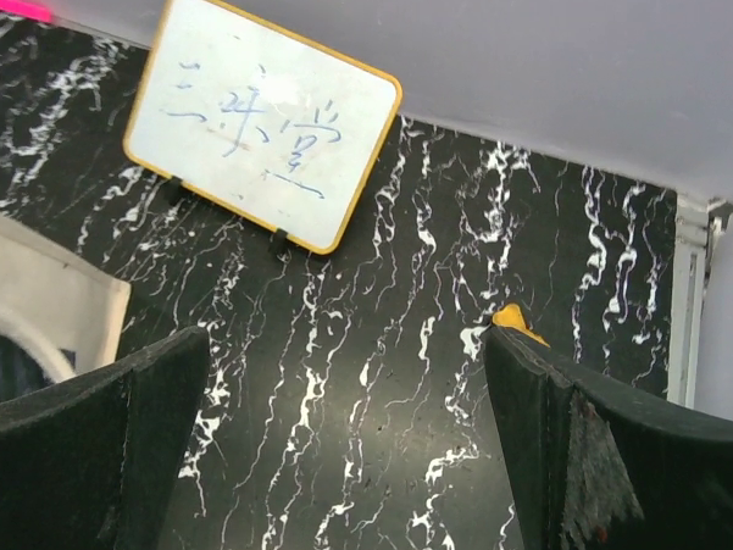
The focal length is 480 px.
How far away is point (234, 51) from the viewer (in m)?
0.547

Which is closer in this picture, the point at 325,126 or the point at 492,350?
the point at 492,350

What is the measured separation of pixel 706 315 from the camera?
604 millimetres

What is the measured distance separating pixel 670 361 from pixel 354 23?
21.89 inches

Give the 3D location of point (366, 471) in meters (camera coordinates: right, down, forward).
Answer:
(0.000, 0.206, 0.501)

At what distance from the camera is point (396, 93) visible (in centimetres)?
51.5

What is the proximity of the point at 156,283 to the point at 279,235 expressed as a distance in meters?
0.158

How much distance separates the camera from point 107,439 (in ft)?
0.293

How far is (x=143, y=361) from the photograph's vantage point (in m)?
0.107

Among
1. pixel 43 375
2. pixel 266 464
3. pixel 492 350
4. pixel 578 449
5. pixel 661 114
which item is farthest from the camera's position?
pixel 661 114

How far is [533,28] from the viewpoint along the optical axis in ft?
1.700

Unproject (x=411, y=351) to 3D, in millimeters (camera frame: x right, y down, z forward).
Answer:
(52, 88, 551)

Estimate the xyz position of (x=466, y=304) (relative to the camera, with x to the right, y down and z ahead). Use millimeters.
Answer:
(120, 35, 574)

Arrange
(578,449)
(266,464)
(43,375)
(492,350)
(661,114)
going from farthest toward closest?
(661,114)
(266,464)
(43,375)
(492,350)
(578,449)

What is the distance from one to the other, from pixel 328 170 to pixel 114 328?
0.977 ft

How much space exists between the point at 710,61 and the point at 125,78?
72.1 cm

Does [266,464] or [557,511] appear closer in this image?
[557,511]

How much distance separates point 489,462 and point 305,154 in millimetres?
396

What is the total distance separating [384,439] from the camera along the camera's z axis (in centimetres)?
51.3

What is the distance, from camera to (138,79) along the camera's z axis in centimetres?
67.4

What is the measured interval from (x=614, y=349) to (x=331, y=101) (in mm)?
436

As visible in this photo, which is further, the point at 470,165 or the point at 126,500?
the point at 470,165

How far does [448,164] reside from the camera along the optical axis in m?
0.647
